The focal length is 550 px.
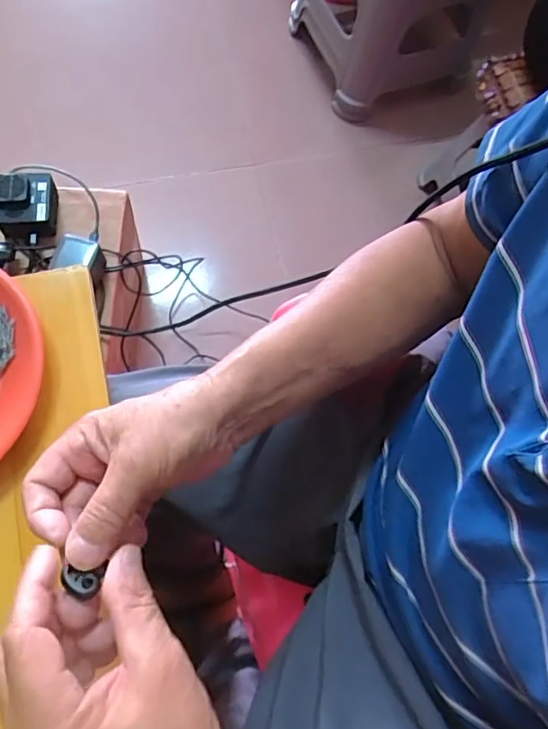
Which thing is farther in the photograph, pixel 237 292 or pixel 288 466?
pixel 237 292

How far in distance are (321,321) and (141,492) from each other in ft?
0.528

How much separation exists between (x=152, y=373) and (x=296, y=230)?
0.724m

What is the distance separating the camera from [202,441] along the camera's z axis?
319 millimetres

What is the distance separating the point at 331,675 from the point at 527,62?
0.836 m

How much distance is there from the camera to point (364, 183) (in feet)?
3.746

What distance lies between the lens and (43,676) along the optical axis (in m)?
0.248

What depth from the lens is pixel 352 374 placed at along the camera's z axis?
40.2cm

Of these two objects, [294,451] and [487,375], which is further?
[294,451]

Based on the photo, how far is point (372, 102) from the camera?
3.584 ft

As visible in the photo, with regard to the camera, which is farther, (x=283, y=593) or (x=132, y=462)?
(x=283, y=593)

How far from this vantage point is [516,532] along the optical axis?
12.38 inches

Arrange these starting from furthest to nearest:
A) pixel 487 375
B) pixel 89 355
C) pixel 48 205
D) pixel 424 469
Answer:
pixel 48 205
pixel 89 355
pixel 424 469
pixel 487 375

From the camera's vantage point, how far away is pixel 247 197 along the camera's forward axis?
1075 millimetres

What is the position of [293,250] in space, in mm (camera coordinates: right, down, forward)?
(39, -240, 1136)

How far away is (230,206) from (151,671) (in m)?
0.924

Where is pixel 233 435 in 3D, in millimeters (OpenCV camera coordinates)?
(-25, 43, 344)

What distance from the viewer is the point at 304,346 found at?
0.368 metres

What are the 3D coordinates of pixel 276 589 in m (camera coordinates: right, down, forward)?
(0.001, 0.225, 0.583)

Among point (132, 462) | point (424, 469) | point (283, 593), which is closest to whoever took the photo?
point (132, 462)

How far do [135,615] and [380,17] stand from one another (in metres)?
1.010

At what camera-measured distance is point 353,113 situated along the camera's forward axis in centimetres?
110.3

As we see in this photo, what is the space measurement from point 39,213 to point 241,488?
47.2 centimetres
